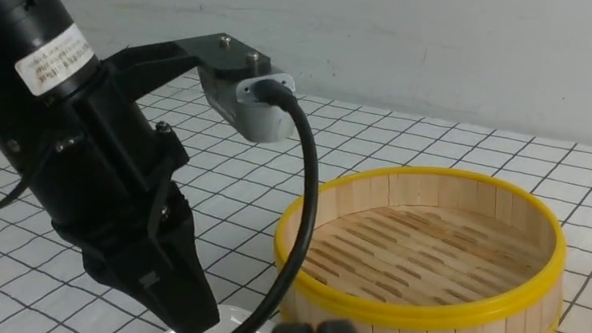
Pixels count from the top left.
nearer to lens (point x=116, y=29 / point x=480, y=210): Point x=480, y=210
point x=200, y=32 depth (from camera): 115.3 cm
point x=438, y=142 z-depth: 88.7 cm
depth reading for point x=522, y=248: 59.0 cm
